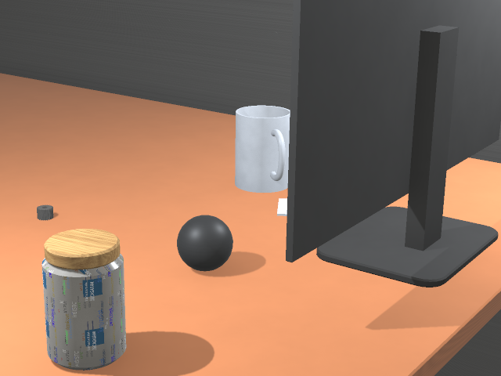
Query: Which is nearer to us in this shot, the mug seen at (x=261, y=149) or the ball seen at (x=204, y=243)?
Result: the ball
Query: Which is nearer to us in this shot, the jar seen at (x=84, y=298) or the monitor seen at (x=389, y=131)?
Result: the jar
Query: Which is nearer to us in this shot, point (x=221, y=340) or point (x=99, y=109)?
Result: point (x=221, y=340)
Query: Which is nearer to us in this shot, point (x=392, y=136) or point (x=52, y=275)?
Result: point (x=52, y=275)
